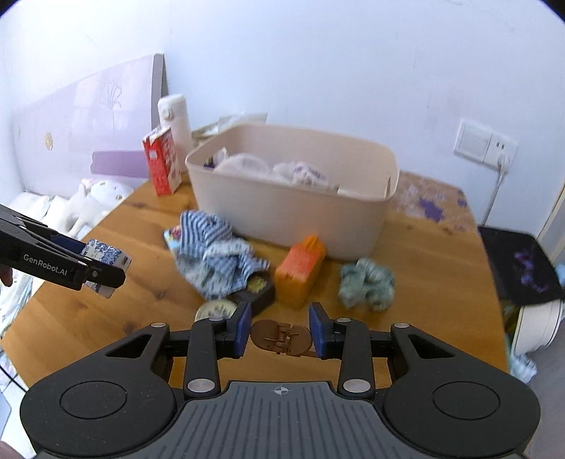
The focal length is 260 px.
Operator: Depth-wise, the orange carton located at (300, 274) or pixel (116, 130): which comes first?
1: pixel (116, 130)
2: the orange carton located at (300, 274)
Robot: 2
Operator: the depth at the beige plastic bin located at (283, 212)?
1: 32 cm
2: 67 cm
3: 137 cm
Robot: 1
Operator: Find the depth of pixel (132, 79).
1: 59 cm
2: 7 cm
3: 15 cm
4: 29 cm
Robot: 1
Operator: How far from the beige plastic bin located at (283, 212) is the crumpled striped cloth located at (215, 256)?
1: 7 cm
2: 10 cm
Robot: 2
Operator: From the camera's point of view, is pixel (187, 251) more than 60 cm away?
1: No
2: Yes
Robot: 1
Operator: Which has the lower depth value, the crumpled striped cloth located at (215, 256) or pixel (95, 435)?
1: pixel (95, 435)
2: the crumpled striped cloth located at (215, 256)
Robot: 1
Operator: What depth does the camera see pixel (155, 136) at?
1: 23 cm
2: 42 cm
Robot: 2
